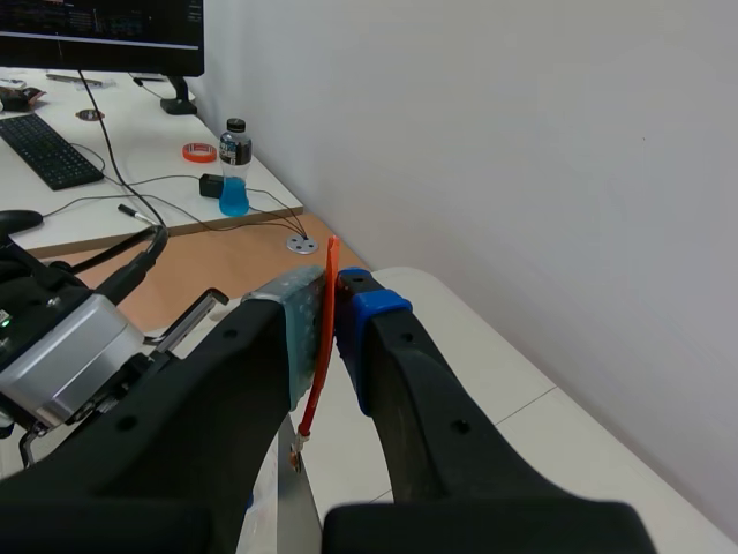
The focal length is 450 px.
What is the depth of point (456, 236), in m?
0.814
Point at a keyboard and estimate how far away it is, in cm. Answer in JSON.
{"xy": [54, 161], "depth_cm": 107.7}
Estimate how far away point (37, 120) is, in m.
1.214
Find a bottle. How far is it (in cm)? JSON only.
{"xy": [234, 141], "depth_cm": 97.1}
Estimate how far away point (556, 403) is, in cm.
52.5
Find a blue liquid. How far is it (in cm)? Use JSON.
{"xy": [234, 202], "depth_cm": 107.5}
